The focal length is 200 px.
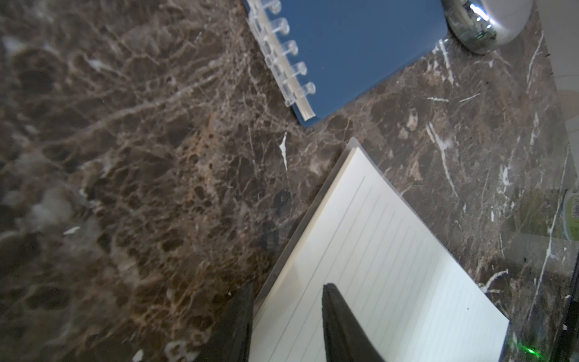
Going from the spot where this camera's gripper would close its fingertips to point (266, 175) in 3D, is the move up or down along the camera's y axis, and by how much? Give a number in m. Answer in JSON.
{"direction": "up", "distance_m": 0.053}

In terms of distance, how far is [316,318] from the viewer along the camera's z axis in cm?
11.2

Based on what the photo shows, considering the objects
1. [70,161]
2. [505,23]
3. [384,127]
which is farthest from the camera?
[505,23]

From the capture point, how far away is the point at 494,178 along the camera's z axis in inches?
8.22

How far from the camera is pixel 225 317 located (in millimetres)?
73

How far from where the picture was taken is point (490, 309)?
7.90 inches

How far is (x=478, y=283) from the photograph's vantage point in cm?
19.4

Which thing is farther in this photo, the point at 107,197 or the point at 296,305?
the point at 296,305

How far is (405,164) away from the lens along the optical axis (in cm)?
14.9

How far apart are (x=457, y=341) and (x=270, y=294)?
0.186m

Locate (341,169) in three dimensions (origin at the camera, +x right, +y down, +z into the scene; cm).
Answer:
(3.3, -0.6, 12.3)

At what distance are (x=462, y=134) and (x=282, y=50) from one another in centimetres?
18.4

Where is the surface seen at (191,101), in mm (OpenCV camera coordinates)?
(-42, -32, 89)

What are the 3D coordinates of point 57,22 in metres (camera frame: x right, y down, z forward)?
(-0.081, -0.052, 0.071)

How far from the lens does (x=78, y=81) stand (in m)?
0.073

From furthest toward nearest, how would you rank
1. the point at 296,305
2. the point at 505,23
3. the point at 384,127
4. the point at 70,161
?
the point at 505,23
the point at 384,127
the point at 296,305
the point at 70,161

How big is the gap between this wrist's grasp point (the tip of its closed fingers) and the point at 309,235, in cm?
3.0

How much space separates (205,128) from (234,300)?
70 millimetres

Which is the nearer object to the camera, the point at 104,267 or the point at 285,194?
the point at 104,267

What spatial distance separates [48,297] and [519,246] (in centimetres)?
38.8

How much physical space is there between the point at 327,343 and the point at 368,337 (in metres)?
0.060

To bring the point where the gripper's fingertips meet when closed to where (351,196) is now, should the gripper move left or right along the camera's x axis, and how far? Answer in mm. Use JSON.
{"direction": "right", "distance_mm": 39}

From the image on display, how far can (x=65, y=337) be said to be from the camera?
7.1 cm

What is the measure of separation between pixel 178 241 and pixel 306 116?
0.269 ft

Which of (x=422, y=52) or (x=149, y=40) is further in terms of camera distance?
(x=422, y=52)

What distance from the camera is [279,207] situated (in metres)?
0.106

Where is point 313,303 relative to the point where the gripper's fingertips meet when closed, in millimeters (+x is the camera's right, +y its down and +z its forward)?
(14, 13, 16)
